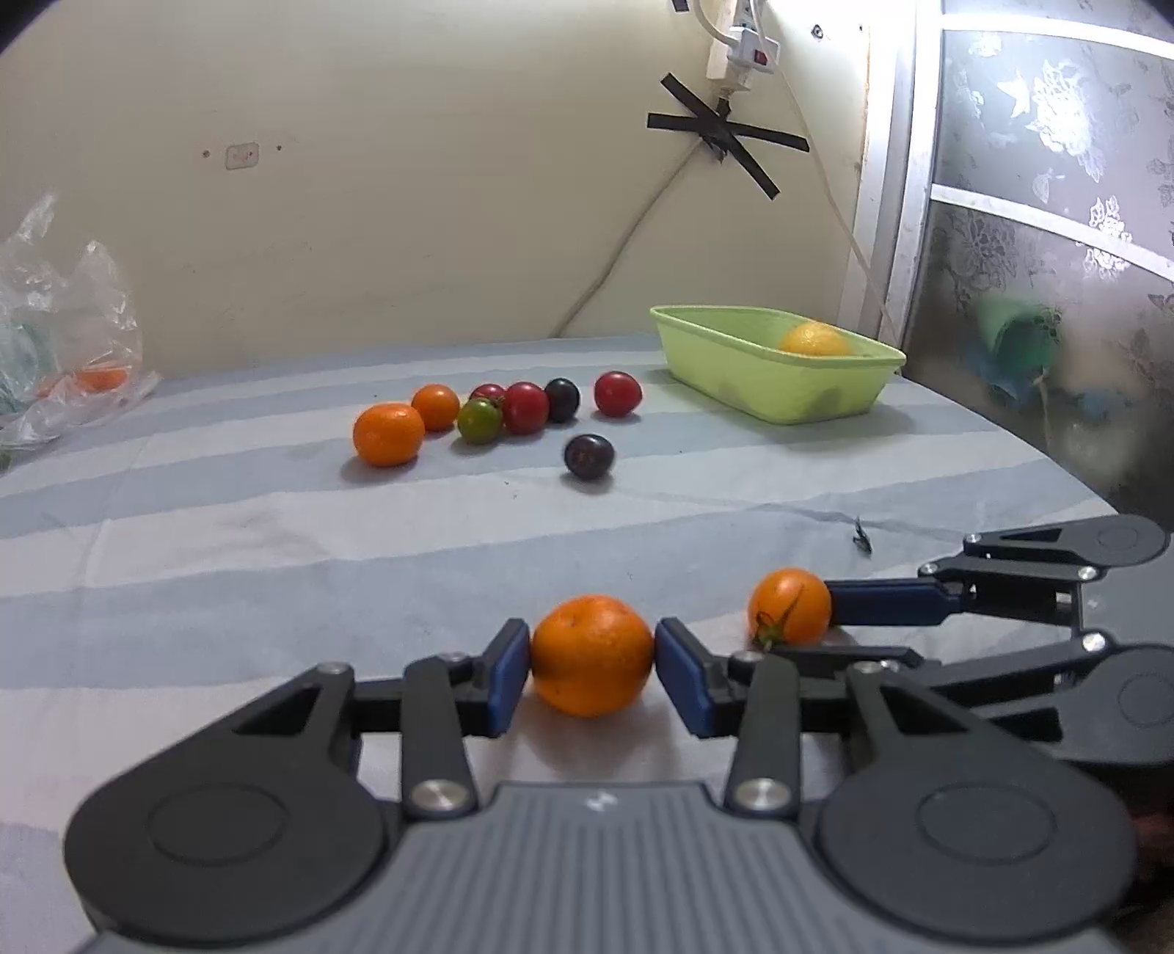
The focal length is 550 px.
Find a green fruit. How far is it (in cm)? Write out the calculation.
Location: (478, 422)
Edge pixels: (456, 421), (502, 421)
Size in the image = 502 − 456 = 46 px
Real size ≈ 2.5 cm
Distance = focal length × real size ÷ size in the image = 550 × 2.5 ÷ 46 = 29.9 cm
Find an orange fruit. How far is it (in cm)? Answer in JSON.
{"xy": [593, 647], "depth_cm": 13.7}
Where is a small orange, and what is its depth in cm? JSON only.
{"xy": [789, 607], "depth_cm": 17.5}
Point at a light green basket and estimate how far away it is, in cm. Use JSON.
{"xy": [723, 352], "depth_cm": 35.8}
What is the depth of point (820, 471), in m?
0.303
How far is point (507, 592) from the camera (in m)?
0.199
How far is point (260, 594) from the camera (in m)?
0.182
